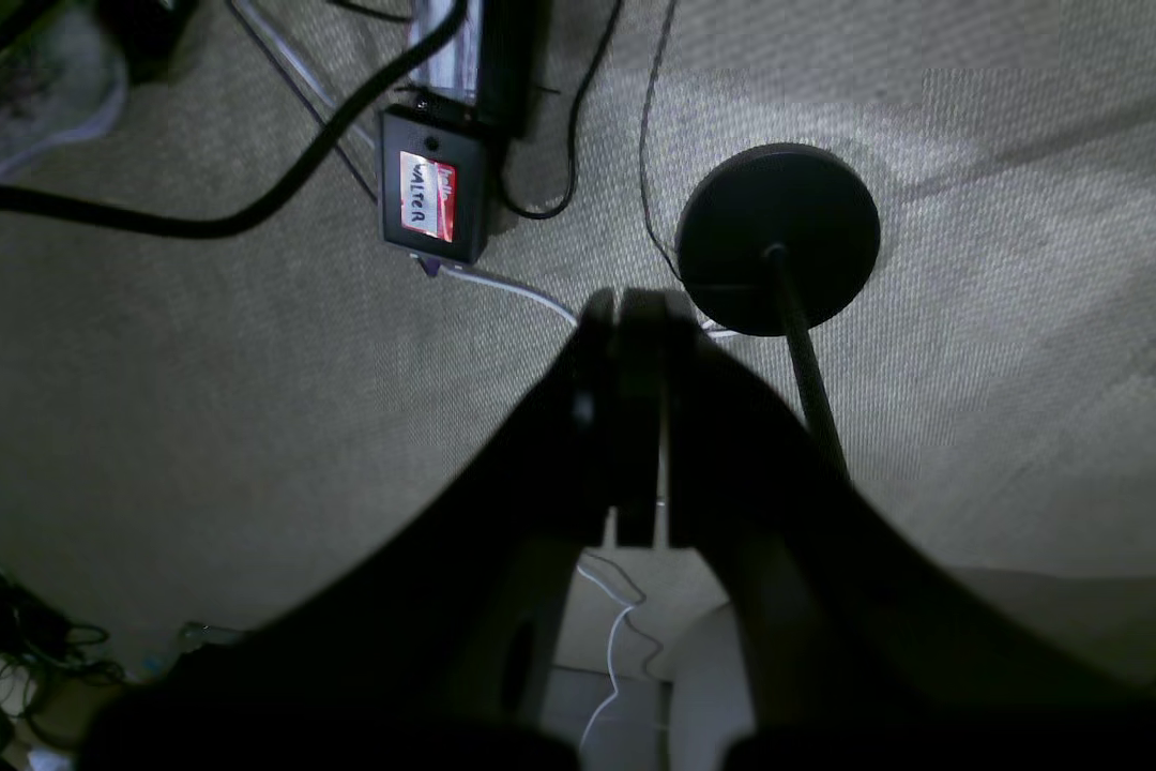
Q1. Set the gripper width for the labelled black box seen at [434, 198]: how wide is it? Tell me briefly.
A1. That'd be about 100 mm.

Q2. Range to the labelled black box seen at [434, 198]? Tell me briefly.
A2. 528 mm, roughly.

